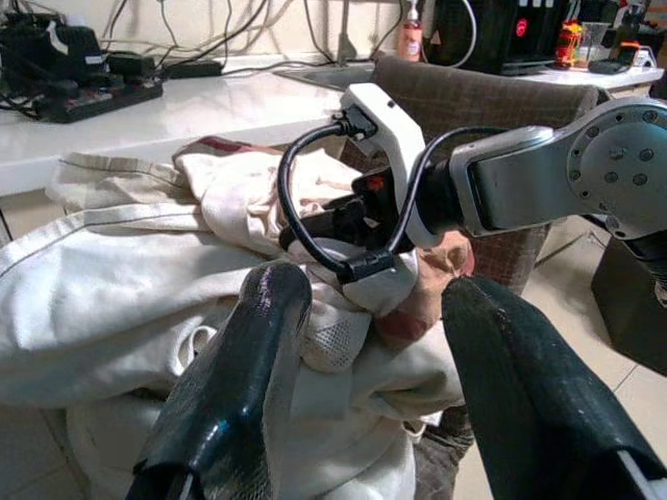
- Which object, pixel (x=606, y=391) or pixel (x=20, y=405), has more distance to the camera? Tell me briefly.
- Pixel (x=20, y=405) is further away.
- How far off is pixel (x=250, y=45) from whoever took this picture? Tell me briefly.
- 124.0 cm or so.
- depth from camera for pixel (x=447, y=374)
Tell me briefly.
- Around 31.9 cm.
